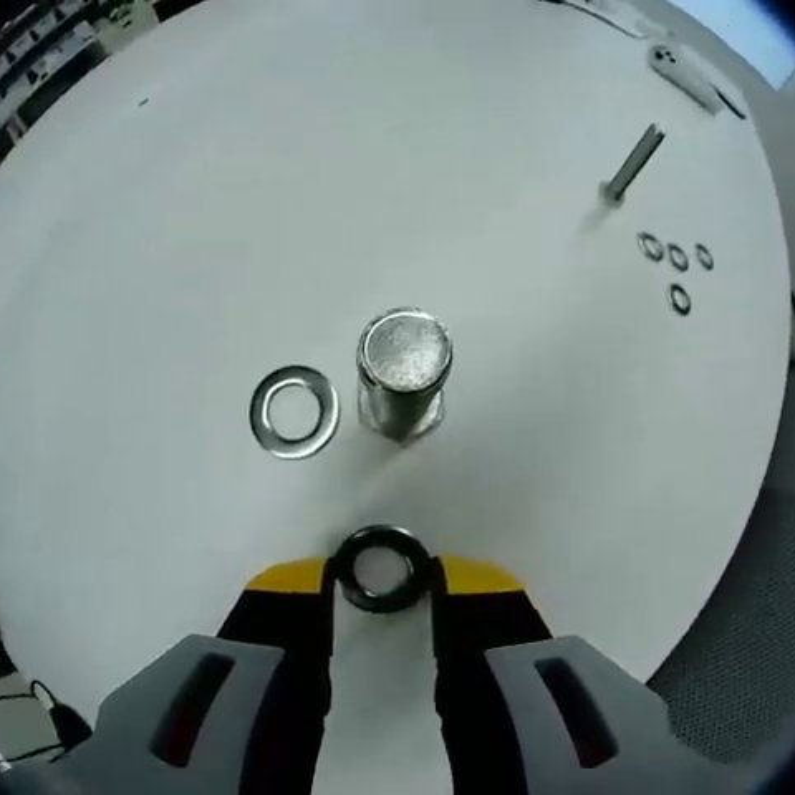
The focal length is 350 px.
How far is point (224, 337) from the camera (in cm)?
14.0
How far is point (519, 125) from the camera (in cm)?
15.5
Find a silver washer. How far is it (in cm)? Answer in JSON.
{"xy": [310, 380], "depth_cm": 13.5}
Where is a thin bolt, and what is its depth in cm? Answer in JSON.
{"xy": [611, 194], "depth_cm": 14.1}
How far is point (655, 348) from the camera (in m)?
0.131
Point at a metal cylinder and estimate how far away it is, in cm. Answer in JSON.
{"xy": [406, 346], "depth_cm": 6.8}
